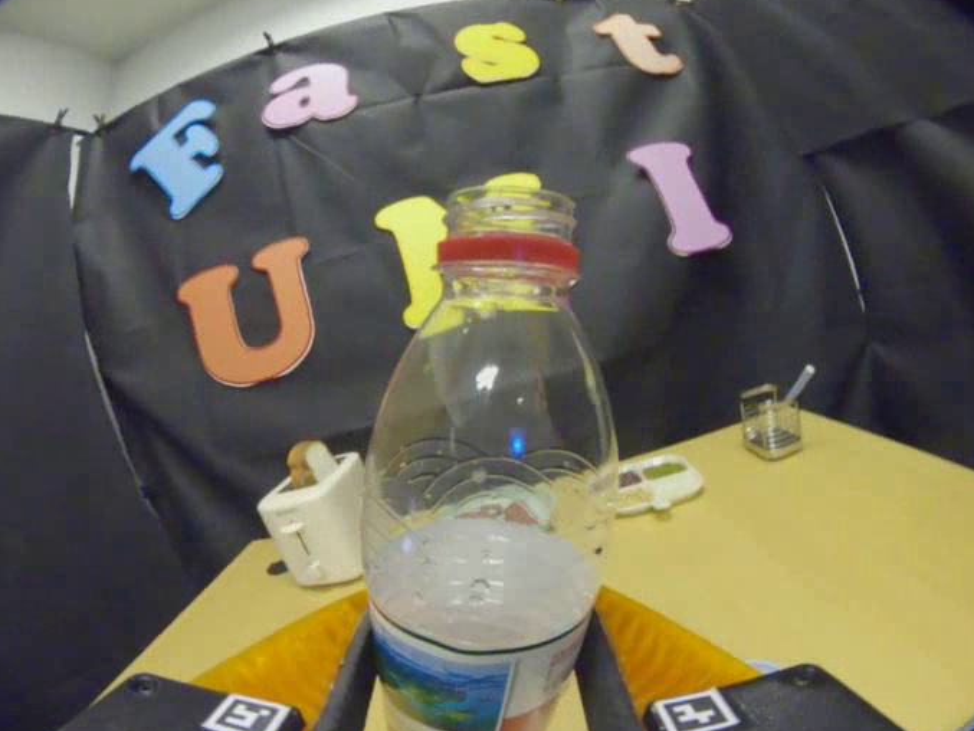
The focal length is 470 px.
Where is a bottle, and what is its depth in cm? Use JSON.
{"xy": [492, 448], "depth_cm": 9.5}
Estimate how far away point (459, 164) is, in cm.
87.8
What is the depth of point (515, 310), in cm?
10.0
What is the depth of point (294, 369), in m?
0.88
